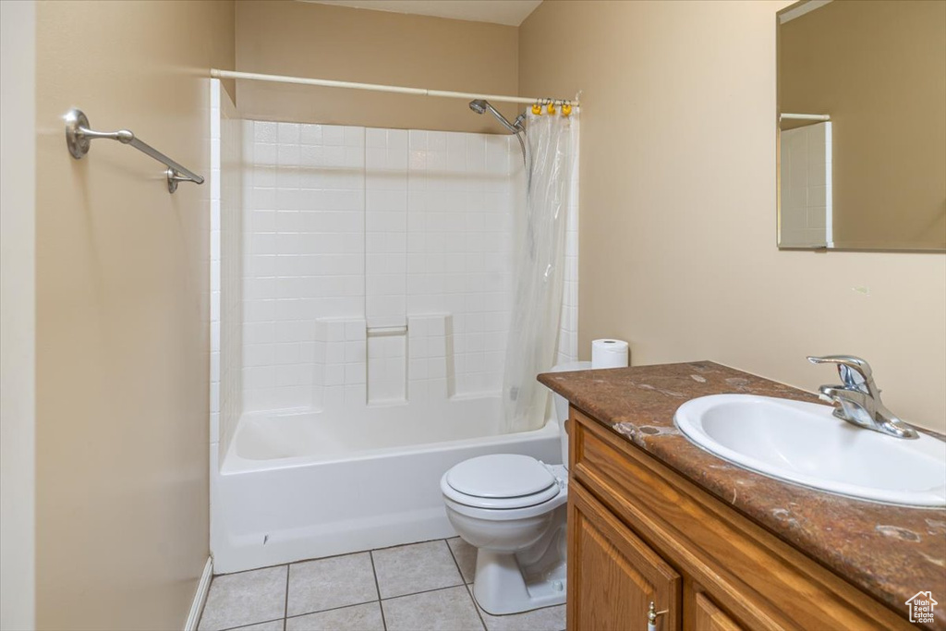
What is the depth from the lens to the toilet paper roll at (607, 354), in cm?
184.9
